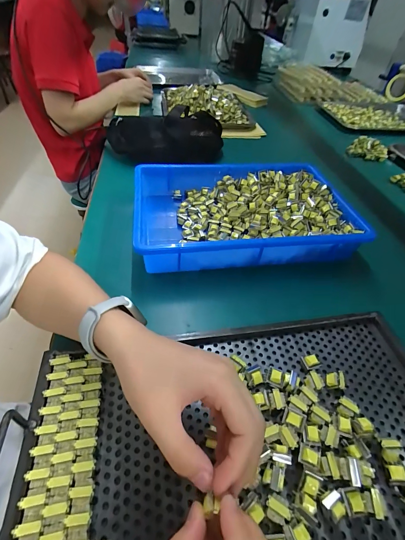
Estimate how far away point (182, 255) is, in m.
0.438
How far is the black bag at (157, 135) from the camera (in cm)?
64.1
